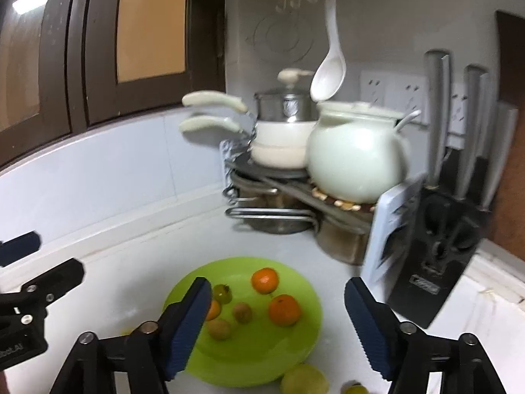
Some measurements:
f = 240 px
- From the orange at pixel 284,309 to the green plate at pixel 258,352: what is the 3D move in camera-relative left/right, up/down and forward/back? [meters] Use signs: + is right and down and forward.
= (-0.031, +0.049, -0.025)
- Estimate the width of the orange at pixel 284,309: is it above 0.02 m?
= yes
